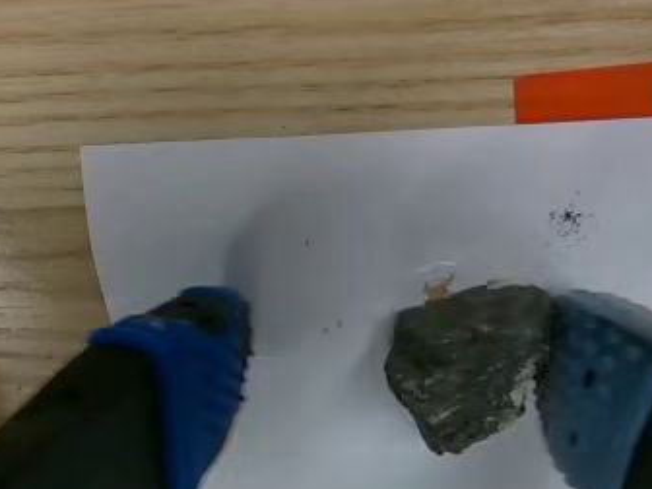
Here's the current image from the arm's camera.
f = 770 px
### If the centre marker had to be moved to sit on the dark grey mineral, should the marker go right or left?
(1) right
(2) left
(1)

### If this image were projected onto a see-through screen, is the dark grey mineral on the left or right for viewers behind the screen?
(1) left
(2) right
(1)

